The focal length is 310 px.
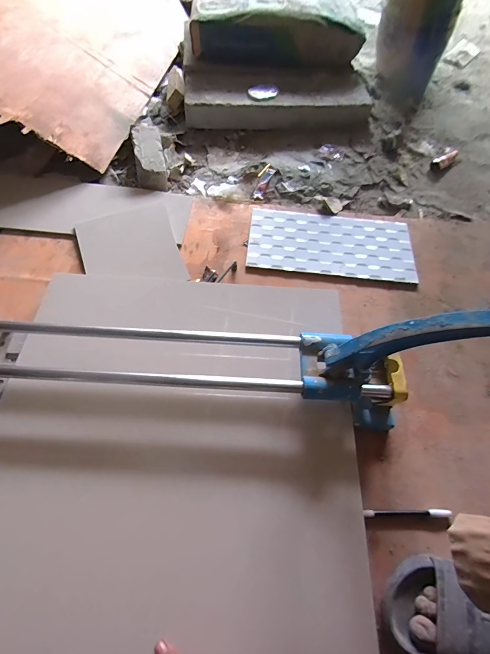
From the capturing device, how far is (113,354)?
0.591 metres

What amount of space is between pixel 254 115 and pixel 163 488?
1.022m

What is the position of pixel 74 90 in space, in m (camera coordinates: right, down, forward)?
(-0.458, -0.634, 0.842)

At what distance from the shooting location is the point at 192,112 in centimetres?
95.6

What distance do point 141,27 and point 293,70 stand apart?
22.59 inches

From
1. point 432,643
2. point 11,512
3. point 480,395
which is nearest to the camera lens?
point 432,643

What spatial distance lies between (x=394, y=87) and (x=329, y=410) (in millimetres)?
1184

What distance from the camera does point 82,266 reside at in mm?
696

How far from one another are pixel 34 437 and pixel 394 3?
152.3cm

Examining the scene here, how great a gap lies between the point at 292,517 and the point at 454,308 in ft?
1.760

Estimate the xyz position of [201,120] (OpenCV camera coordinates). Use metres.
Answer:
(-0.136, -0.640, 0.972)

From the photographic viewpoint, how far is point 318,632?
413 mm

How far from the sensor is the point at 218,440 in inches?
20.46

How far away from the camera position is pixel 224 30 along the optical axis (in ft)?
3.156

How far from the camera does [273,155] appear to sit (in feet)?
3.062

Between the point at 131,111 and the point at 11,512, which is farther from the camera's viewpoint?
the point at 131,111

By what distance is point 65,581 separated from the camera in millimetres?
420

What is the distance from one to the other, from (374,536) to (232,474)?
233 mm

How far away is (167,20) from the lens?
3.859ft

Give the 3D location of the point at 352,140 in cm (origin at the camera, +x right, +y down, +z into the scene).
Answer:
(33.9, -58.9, 99.1)

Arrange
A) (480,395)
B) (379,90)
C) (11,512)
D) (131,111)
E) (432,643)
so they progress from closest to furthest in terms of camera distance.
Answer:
(432,643)
(11,512)
(480,395)
(131,111)
(379,90)

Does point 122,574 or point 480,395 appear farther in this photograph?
point 480,395

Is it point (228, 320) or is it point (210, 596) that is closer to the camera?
point (210, 596)
